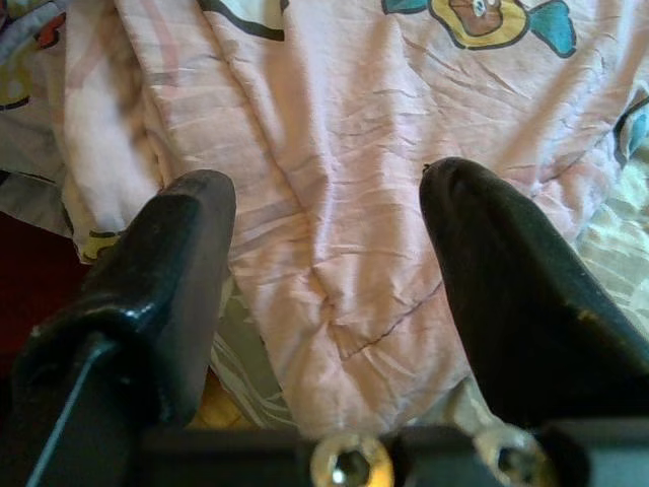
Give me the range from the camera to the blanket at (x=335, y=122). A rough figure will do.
0.19 meters
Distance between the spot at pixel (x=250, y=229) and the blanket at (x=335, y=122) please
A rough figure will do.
0.06 meters
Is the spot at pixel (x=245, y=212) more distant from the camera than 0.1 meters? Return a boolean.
True
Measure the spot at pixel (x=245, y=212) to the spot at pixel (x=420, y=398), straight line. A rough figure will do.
0.11 meters
